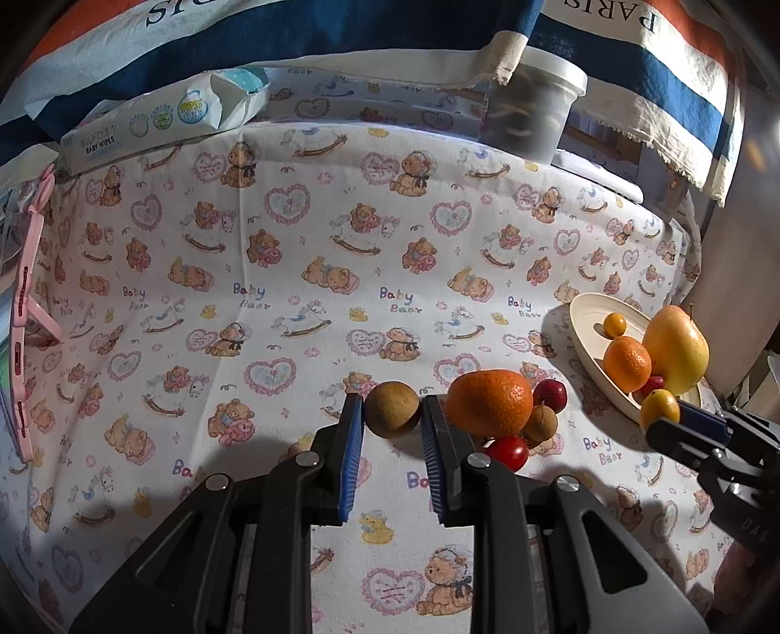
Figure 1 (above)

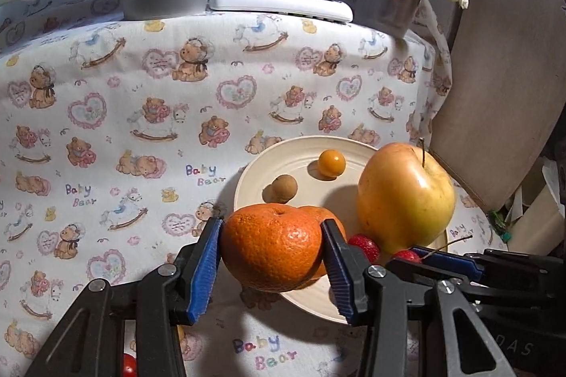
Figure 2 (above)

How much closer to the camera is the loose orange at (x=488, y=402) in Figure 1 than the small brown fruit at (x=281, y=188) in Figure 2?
62mm
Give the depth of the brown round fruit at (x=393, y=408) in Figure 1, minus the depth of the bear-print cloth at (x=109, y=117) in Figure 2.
-62mm
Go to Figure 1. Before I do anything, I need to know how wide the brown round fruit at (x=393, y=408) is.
~22mm
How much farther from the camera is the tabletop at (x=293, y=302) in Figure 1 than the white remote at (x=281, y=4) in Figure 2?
61mm
